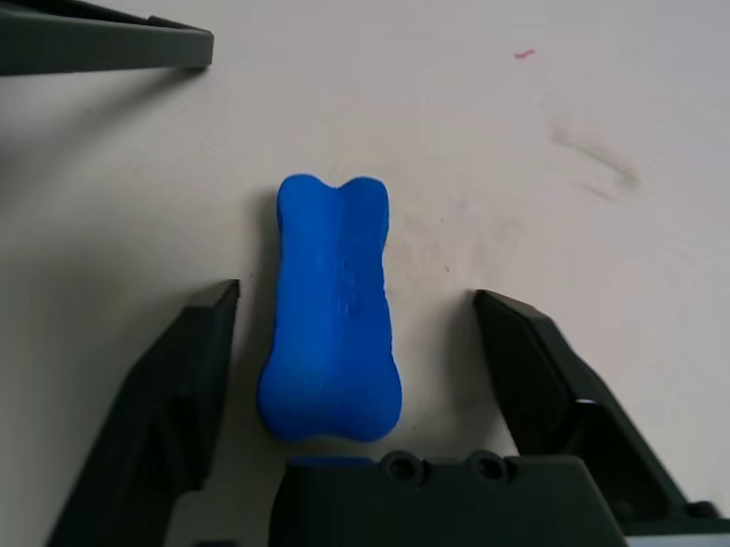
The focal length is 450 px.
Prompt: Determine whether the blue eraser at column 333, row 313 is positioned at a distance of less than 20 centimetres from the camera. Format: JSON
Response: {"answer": true}

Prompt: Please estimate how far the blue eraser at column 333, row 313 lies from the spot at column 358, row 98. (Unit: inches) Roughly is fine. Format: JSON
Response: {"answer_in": 4}

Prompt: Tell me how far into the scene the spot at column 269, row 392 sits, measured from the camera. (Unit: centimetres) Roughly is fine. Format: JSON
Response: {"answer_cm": 12}

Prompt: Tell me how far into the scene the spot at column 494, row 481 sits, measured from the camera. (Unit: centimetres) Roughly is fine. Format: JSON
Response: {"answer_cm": 7}

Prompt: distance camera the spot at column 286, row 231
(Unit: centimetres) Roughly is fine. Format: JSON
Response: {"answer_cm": 14}

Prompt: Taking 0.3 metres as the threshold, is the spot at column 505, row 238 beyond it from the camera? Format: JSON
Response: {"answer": false}

